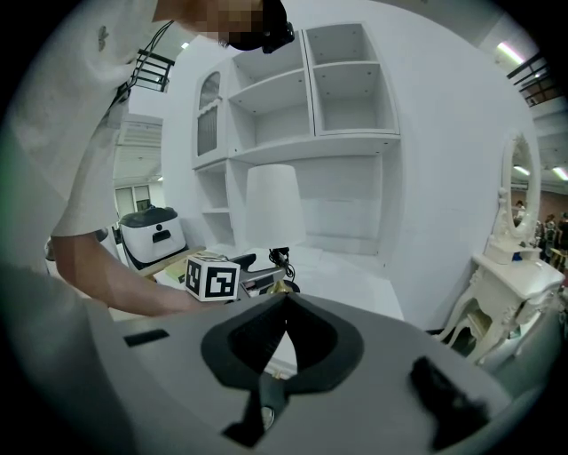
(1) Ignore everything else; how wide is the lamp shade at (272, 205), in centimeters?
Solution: About 12.4 cm.
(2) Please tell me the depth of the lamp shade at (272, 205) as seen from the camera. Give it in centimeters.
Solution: About 27.5 cm.
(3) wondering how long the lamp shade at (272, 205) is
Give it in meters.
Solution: About 0.176 m.
